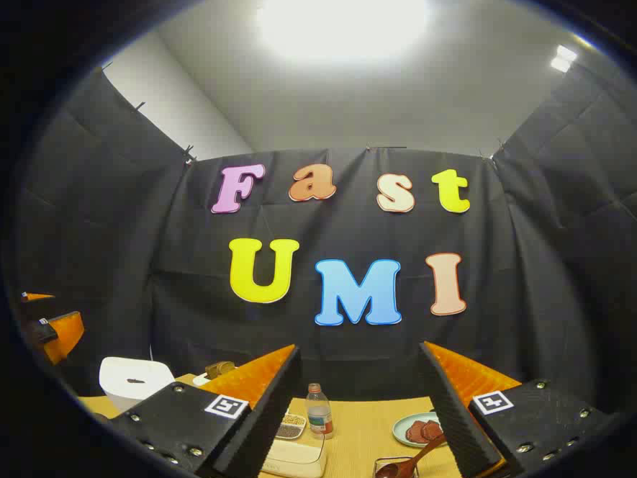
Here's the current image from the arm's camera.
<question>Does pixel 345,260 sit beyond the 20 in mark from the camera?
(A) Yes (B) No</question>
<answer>(A)</answer>
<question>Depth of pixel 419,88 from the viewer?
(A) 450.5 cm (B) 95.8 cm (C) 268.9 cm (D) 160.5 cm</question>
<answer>(D)</answer>
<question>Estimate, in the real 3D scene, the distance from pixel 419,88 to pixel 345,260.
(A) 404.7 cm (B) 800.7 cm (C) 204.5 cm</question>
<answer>(C)</answer>
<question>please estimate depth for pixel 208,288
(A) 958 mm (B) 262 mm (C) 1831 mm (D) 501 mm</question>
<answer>(A)</answer>
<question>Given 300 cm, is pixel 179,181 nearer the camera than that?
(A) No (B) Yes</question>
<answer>(B)</answer>
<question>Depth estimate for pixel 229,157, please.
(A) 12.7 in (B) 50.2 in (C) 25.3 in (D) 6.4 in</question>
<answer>(B)</answer>
